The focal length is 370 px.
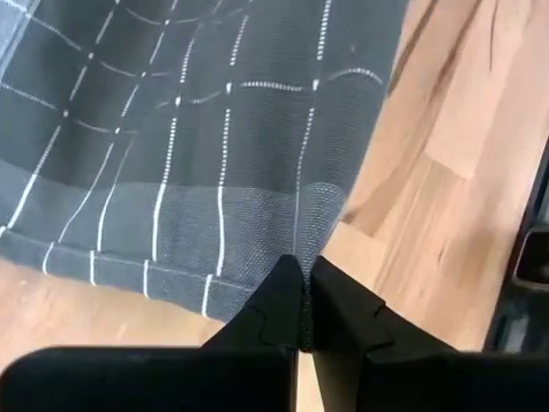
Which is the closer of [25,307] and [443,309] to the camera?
[25,307]

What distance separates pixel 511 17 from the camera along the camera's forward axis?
0.321 m

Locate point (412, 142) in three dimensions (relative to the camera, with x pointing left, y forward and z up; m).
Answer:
(-0.098, 0.272, 0.045)

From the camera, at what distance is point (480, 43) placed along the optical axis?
30.6 centimetres

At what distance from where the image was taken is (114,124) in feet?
0.640

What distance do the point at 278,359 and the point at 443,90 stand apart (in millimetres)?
300

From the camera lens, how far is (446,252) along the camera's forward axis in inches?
10.62

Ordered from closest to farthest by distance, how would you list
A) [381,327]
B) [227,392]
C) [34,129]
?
1. [227,392]
2. [381,327]
3. [34,129]

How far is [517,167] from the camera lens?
0.302 metres

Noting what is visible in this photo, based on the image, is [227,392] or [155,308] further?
[155,308]

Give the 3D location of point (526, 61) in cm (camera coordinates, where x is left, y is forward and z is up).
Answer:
(-20.9, 32.0, 12.0)

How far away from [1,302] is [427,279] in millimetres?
256

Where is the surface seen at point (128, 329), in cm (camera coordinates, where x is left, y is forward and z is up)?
(7.9, 19.7, -6.7)

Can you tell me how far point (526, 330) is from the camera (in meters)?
0.275

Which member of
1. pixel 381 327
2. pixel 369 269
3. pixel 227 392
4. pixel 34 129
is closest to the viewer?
pixel 227 392

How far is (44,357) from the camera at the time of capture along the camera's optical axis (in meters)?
0.034

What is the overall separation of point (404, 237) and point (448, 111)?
0.105m

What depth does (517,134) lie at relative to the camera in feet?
1.006

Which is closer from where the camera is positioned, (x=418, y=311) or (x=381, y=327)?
(x=381, y=327)

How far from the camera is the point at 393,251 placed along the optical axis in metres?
0.255

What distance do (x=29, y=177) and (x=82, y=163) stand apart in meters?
0.026

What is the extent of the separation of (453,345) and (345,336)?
24.0 cm

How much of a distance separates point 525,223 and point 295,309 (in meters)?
0.296
